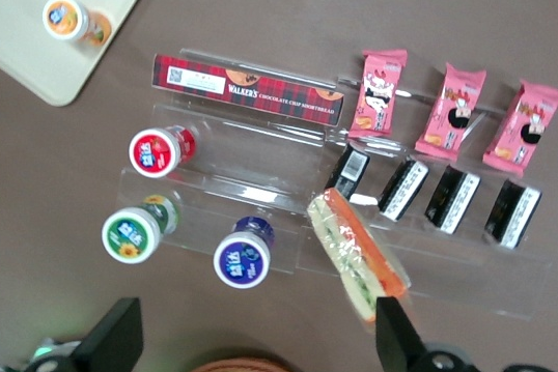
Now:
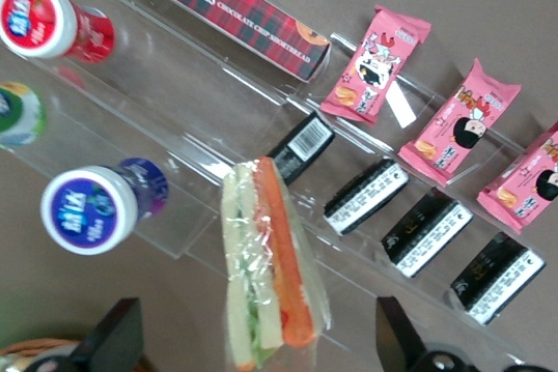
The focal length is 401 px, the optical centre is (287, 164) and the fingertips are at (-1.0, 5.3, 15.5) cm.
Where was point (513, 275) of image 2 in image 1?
[522, 208]
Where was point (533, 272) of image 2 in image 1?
[535, 202]
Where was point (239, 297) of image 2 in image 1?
[350, 281]
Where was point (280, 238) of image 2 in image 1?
[361, 237]
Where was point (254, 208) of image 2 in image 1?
[338, 224]
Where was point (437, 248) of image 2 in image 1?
[463, 208]
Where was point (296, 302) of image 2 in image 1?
[386, 272]
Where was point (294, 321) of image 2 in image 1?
[389, 284]
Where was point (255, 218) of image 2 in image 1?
[341, 230]
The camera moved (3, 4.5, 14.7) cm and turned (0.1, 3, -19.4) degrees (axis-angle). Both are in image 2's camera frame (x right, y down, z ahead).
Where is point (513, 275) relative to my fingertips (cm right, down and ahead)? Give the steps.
Match in image 1: (522, 208)
Lens distortion: small
Corrected for the turn = (522, 208) rotated by (-0.1, -3, 19.4) degrees = (468, 278)
Shift in x = 468 - 513 = -45 px
Pixels from centre = 468 - 287 = 181 px
Depth = (focal length * move right - pixels from centre * move ahead) / shift = (401 * 3 - 181 * 14.7) / (-45) = (1203 - 2660.7) / (-45) = -1457.7 / (-45) = 32.4 cm
Right of the camera: about 18.5 cm
Down from the camera: about 9.1 cm
From the fingertips = (right, down, depth) - fingertips = (18.5, 9.1, 32.4) - (-1.0, 5.3, 15.5) = (19.5, 3.8, 16.9) cm
Would closing now pinch that exact spot? no
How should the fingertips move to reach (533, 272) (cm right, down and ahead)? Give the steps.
Match in image 1: (535, 202)
Lens distortion: small
Corrected for the turn = (535, 202) rotated by (-0.1, -3, 19.4) degrees = (482, 276)
Shift in x = 482 - 533 = -51 px
Pixels from centre = 482 - 287 = 195 px
Depth = (focal length * move right - pixels from centre * move ahead) / shift = (401 * 3 - 195 * 14.7) / (-51) = (1203 - 2866.5) / (-51) = -1663.5 / (-51) = 32.6 cm
Right of the camera: about 20.2 cm
Down from the camera: about 8.9 cm
From the fingertips = (right, down, depth) - fingertips = (20.2, 8.9, 32.6) - (-1.0, 5.3, 15.5) = (21.2, 3.6, 17.1) cm
Would closing now pinch that exact spot? no
